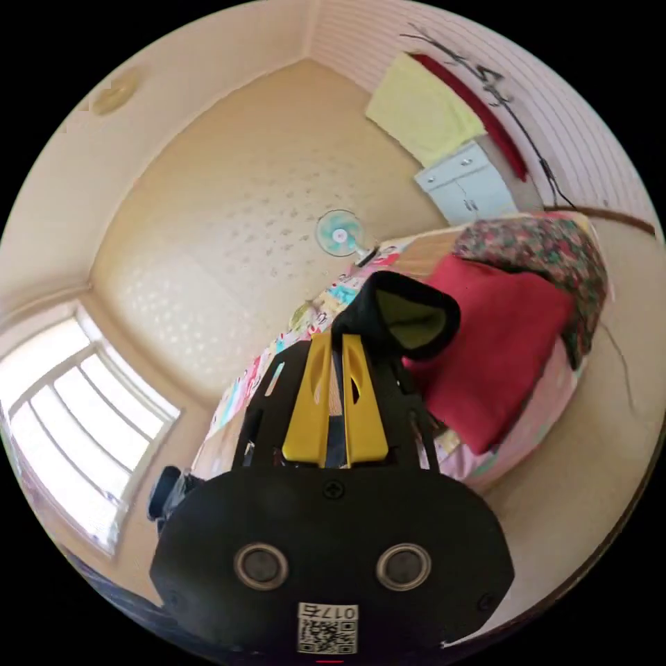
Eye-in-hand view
From the lens, pixel column 236, row 214 is about 5.1 feet away.
Pixel column 223, row 184 sits 4.6 feet from the camera.
Comparing pixel column 196, row 373 with pixel column 361, row 257, the nearer to the camera is pixel column 361, row 257.
Relative to the camera, pixel column 207, row 218 sits at a depth of 4.9 feet.
Pixel column 290, row 205 appears at a camera distance of 5.3 feet.
Seen from the camera, pixel column 336, row 291 lies at a depth of 5.4 feet.
